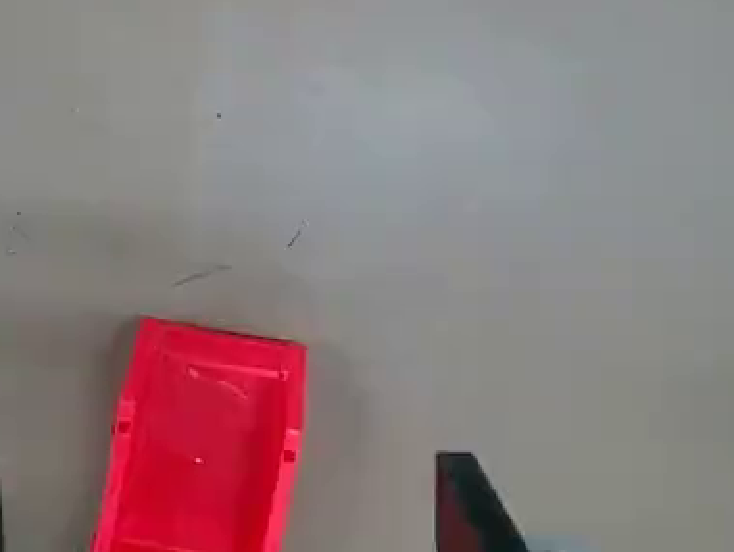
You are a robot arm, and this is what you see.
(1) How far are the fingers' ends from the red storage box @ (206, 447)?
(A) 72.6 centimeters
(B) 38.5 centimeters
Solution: (B)
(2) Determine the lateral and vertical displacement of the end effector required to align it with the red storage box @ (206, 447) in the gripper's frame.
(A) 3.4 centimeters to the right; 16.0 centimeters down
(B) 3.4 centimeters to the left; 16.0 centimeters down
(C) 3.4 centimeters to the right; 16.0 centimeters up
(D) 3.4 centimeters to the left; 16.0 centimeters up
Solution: (B)
